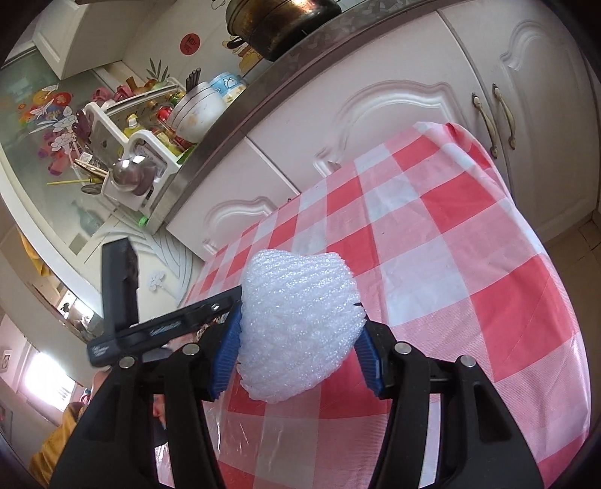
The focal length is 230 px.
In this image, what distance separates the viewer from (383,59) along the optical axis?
24.4cm

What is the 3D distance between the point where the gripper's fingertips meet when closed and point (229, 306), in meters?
0.083

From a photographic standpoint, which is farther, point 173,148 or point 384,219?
point 173,148

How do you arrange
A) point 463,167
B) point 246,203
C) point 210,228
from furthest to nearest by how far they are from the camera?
point 210,228
point 246,203
point 463,167

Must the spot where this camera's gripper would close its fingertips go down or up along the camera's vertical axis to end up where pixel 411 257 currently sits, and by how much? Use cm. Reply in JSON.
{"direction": "up", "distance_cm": 2.8}

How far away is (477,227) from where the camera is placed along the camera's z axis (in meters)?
0.127

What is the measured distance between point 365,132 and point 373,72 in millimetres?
107

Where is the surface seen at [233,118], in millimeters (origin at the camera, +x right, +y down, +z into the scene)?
(-108, -214, 336)

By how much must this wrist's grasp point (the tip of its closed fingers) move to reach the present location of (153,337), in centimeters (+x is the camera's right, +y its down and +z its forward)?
(-11.2, 3.4, 1.3)

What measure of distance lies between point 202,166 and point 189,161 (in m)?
0.032

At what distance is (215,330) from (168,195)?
51.3cm

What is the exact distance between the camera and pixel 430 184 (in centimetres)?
18.8

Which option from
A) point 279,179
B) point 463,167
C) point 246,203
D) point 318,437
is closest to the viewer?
point 318,437

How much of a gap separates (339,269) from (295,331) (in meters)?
0.039

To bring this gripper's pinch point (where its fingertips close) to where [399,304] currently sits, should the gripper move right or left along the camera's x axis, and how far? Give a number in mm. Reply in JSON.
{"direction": "right", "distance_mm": 69}

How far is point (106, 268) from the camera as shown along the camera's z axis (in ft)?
0.485

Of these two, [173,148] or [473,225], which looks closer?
[473,225]

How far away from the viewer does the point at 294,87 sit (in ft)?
0.989

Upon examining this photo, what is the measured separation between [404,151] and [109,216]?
78.1 cm

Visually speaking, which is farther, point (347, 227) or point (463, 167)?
point (347, 227)

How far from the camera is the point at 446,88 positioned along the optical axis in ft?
0.798

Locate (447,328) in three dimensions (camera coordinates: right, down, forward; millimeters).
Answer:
(87, 48, 107)

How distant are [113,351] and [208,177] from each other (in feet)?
1.341

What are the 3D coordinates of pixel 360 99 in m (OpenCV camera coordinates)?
(0.099, -0.229, 0.300)

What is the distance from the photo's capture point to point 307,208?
0.346m

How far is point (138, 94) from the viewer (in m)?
0.473

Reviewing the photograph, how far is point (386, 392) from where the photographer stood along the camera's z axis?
0.062 metres
